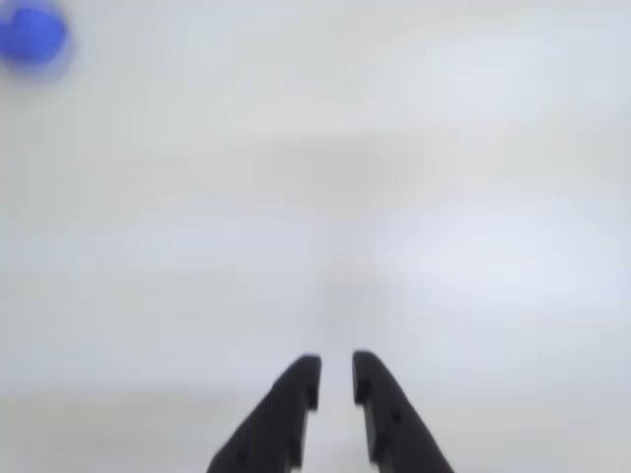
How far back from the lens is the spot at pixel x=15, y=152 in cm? 25.9
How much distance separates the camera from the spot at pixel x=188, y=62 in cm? 25.4
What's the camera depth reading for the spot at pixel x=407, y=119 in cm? 22.2
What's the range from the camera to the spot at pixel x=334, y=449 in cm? 18.5
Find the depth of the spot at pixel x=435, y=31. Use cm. 23.3
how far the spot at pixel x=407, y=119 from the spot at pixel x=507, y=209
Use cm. 8.2
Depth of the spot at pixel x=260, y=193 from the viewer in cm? 22.3
